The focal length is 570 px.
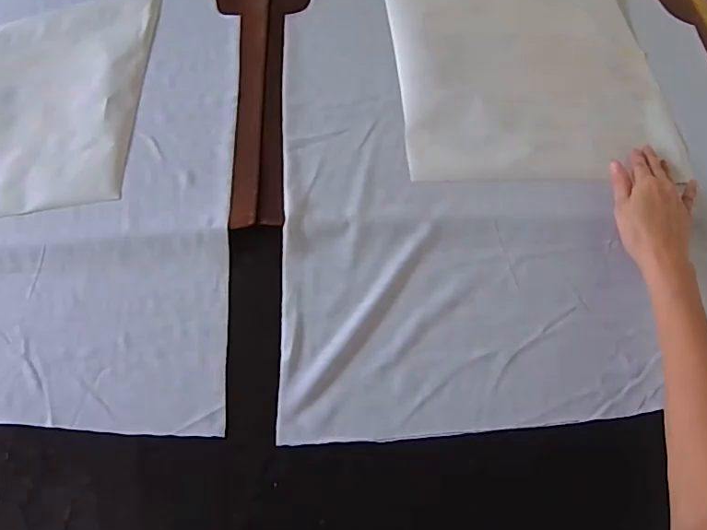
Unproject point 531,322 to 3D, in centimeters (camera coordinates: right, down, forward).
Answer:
(16.1, 5.0, 49.2)

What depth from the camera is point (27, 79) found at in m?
0.61

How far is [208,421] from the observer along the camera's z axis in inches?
18.19

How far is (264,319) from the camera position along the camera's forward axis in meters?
0.50

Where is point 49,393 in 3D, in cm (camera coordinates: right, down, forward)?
(-28.4, 12.1, 46.8)

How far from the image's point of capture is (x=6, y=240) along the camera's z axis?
20.82 inches

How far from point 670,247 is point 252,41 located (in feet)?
1.63

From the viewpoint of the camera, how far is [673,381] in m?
0.39

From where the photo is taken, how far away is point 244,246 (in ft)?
1.72

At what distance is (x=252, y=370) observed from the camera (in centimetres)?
47.8

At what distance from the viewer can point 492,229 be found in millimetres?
527

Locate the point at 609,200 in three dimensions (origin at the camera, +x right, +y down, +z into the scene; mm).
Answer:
(264, -67, 537)

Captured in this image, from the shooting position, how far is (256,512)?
0.43 meters
